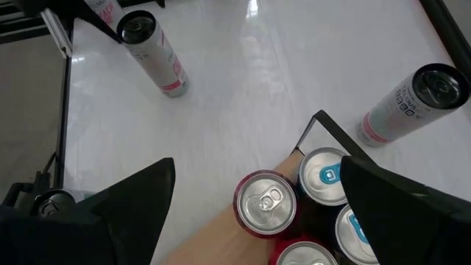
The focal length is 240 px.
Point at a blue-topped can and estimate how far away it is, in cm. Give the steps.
Pixel: (319, 183)
Opposite edges: (321, 148), (322, 204)
Span in the image = sqrt((322 - 321)**2 + (204 - 148)**2) = 56 px
True span ~ 4.9 cm
Depth = focal length * true span / span in the image = 240 * 4.9 / 56 = 21.0 cm
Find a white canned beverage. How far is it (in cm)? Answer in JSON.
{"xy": [432, 92], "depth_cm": 24.9}
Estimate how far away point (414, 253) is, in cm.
7.1
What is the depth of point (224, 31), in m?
0.492
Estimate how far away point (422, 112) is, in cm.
25.6
